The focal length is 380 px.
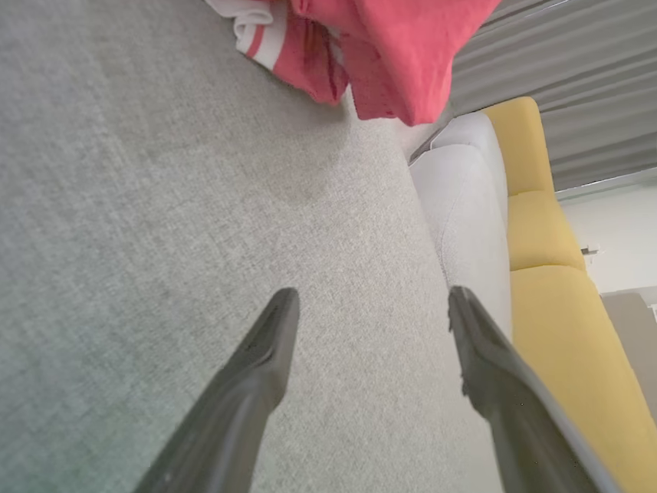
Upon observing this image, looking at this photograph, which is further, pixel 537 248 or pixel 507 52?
pixel 507 52

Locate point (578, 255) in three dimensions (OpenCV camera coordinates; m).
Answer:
(1.162, 0.040, 1.617)

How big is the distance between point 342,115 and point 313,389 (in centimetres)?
17.0

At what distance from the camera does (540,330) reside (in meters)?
1.165

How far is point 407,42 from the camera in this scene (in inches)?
5.76

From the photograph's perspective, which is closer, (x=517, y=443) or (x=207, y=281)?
(x=517, y=443)

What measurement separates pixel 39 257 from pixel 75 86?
0.162 ft

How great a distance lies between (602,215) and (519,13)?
178.4 centimetres

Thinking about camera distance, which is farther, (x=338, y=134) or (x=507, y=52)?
(x=507, y=52)

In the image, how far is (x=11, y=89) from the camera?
10.0 cm

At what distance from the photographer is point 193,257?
130 millimetres

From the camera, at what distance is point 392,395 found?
0.216m

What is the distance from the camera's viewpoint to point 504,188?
2.054 m

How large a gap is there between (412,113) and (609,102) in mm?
3754

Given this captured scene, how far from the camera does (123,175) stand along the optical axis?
11.7cm

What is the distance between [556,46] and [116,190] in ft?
12.351

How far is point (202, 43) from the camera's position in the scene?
154 millimetres

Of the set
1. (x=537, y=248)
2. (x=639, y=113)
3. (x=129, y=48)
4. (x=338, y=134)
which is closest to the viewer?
(x=129, y=48)

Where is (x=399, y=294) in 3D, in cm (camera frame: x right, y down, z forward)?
(4.9, 3.4, 25.7)

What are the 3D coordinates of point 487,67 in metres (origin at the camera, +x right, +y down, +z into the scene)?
(1.373, -1.550, 3.179)

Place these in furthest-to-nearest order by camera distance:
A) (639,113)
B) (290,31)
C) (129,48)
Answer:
1. (639,113)
2. (290,31)
3. (129,48)

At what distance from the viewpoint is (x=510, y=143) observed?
100.09 inches

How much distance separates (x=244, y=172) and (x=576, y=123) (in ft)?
12.371
